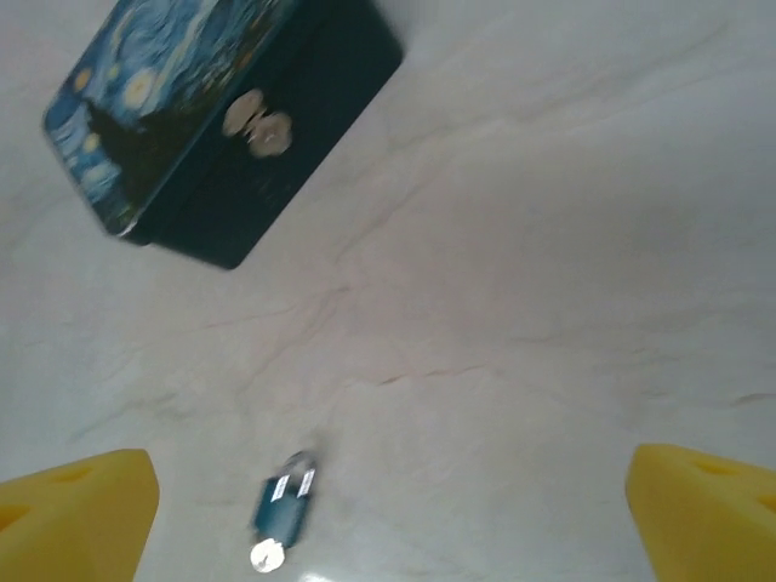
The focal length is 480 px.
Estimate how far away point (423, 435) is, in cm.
21.4
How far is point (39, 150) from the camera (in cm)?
42.7
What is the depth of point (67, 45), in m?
0.446
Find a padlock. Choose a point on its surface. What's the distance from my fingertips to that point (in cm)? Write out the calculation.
Where the fingertips would meet: at (390, 472), depth ≈ 9.3 cm
Padlock: at (281, 514), depth ≈ 22.8 cm
Forward = object depth − fingertip depth = 22.8 − 9.3 = 13.5 cm
Right of the fingertips ≈ -5.0 cm
Down from the fingertips ≈ 7.2 cm
Straight-line distance = √(forward² + right² + down²) = √(13.5² + (-5.0)² + 7.2²) = 16.1 cm
